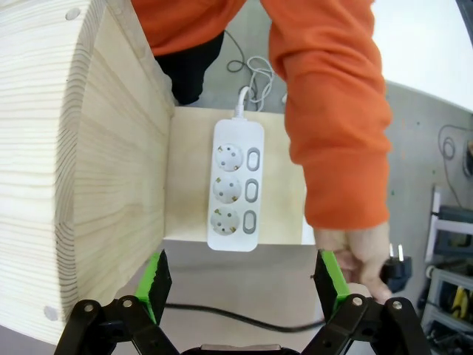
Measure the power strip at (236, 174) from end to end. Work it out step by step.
Physical span ≈ 17.6 cm
Edges: (231, 250), (240, 119)
Apparent span = sqrt((240 - 231)^2 + (250 - 119)^2) = 131 px
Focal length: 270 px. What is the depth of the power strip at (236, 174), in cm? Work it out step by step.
Depth = focal length * physical span / apparent span = 270 * 17.6 / 131 = 36.3 cm
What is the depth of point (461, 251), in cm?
123.1
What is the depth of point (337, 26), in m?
0.21
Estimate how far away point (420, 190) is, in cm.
146.7
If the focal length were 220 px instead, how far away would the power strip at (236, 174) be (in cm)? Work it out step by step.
Depth = focal length * physical span / apparent span = 220 * 17.6 / 131 = 29.6 cm
